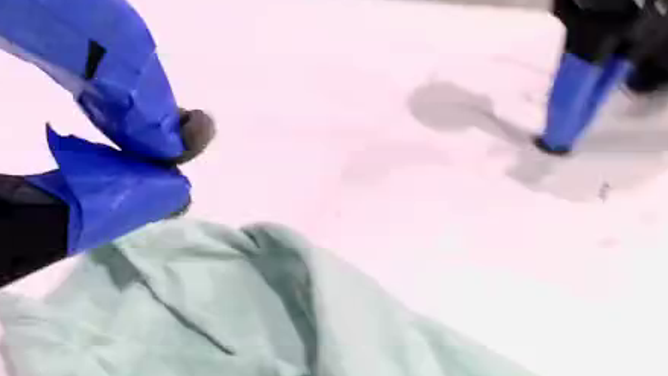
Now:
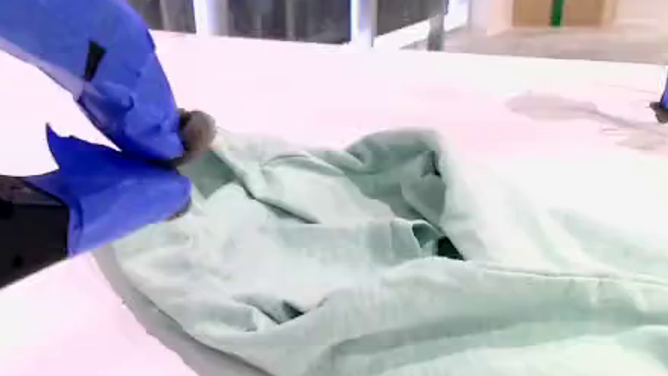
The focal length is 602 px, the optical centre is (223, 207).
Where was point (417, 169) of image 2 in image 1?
[301, 275]
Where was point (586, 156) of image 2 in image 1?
[465, 200]
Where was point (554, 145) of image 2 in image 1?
[440, 182]
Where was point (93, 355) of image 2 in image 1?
out of view
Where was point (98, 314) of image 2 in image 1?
out of view
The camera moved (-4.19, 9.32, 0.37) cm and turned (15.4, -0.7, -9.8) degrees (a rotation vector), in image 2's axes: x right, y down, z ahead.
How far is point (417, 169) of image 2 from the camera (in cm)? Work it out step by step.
Match in image 1: (301, 275)
Lens distortion: small
Corrected for the turn = (301, 275) rotated by (-15.4, 0.7, 9.8) degrees = (286, 462)
Parallax in y = 462 - 169 = 293 px
Pixels from centre = 462 - 207 = 255 px
Depth = (focal length · move down - pixels from centre · move ahead) / parallax = (602 · 9.32 - 255 · 0.37) / 293 = (5610.64 - 94.35) / 293 = 5516.29 / 293 = 18.8 cm
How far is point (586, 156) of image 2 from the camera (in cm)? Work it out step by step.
Match in image 1: (465, 200)
Lens distortion: small
Corrected for the turn = (465, 200) rotated by (-15.4, 0.7, 9.8) degrees = (468, 410)
Parallax in y = 410 - 156 = 254 px
Pixels from centre = 410 - 207 = 203 px
Depth = (focal length · move down - pixels from centre · move ahead) / parallax = (602 · 9.32 - 203 · 0.37) / 254 = (5610.64 - 75.11) / 254 = 5535.53 / 254 = 21.8 cm
